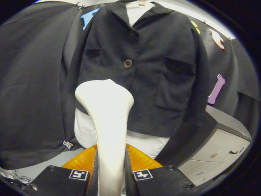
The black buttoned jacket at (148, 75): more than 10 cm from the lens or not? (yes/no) yes
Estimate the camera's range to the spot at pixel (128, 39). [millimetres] 229 mm, roughly.
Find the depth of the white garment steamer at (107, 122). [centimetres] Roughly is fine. I'd say 12 cm.
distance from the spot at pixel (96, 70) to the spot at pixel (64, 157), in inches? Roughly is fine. 53 in
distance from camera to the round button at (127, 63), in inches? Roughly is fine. It's about 9 in away.
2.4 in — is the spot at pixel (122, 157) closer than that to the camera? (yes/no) no
